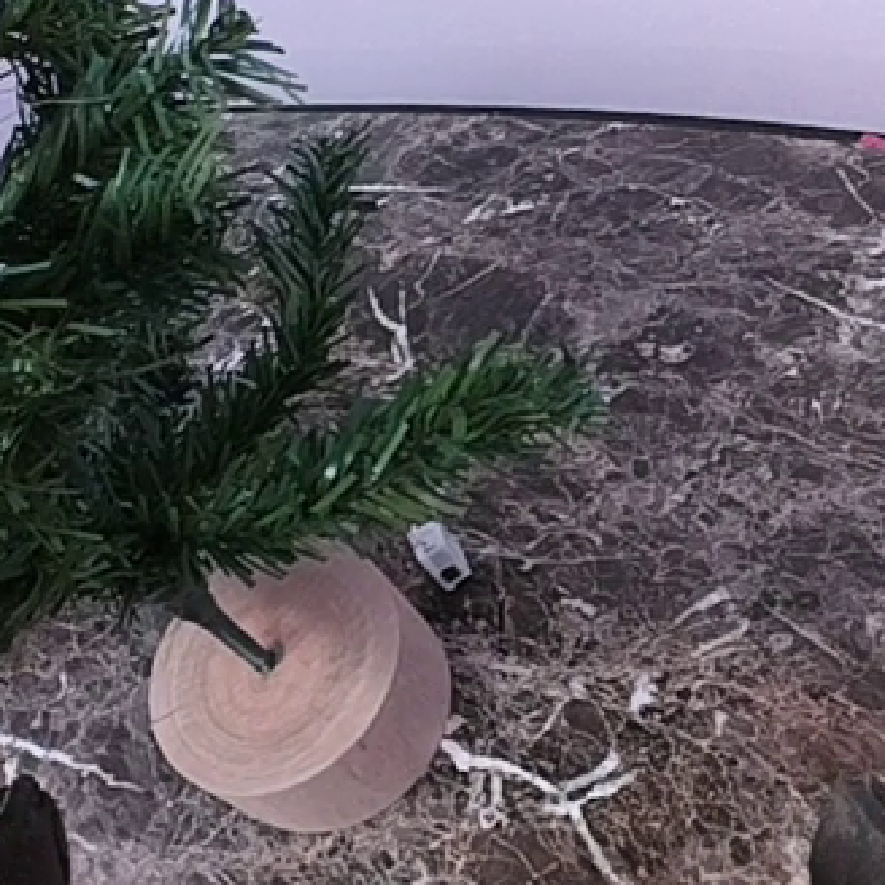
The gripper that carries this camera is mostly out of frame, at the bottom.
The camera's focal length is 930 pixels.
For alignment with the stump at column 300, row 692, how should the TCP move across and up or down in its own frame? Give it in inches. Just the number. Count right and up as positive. -1.9, -5.8
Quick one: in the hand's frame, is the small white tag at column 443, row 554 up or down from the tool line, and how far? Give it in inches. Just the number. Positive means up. -5.2
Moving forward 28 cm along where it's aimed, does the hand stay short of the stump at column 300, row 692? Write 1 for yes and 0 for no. 0
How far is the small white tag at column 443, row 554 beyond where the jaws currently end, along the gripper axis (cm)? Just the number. 24.0
